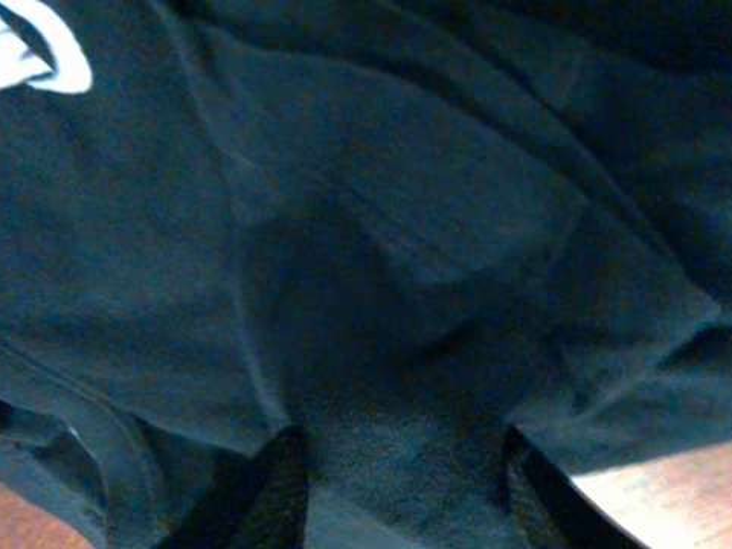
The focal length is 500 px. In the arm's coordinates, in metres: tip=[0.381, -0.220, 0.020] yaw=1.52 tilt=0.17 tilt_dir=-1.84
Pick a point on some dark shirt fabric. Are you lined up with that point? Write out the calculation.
Dark shirt fabric: pixel (417, 307)
Spot straight below the gripper: (403, 426)
Offset right in the image ≈ 0.000 m
Offset up in the image ≈ 0.021 m
Image right, in the arm's axes = (cos(yaw), sin(yaw)) = (cos(1.52), sin(1.52)) = (0.051, 0.999)
Image up, in the arm's axes = (-sin(yaw), cos(yaw)) = (-0.999, 0.051)
Move = offset right × image right + offset up × image up = 0.000 × (0.051, 0.999) + 0.021 × (-0.999, 0.051) = (-0.021, 0.001) m
Target = tip + move = (0.381, -0.220) + (-0.021, 0.001) = (0.360, -0.219) m
Distance to move = √((-0.021)² + 0.001²) = 0.021 m
Lined up (within 0.02 m)? 0.021 ≥ 0.02, so no
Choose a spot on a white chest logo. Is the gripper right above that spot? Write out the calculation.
White chest logo: pixel (20, 48)
Spot straight below the gripper: (403, 426)
Offset right in the image ≈ -0.078 m
Offset up in the image ≈ 0.070 m
Image right, in the arm's axes = (cos(yaw), sin(yaw)) = (cos(1.52), sin(1.52)) = (0.051, 0.999)
Image up, in the arm's axes = (-sin(yaw), cos(yaw)) = (-0.999, 0.051)
Move = offset right × image right + offset up × image up = -0.078 × (0.051, 0.999) + 0.070 × (-0.999, 0.051) = (-0.074, -0.074) m
Target = tip + move = (0.381, -0.220) + (-0.074, -0.074) = (0.307, -0.294) m
Distance to move = √((-0.074)² + (-0.074)²) = 0.105 m
Lined up (within 0.02 m)? 0.105 ≥ 0.02, so no
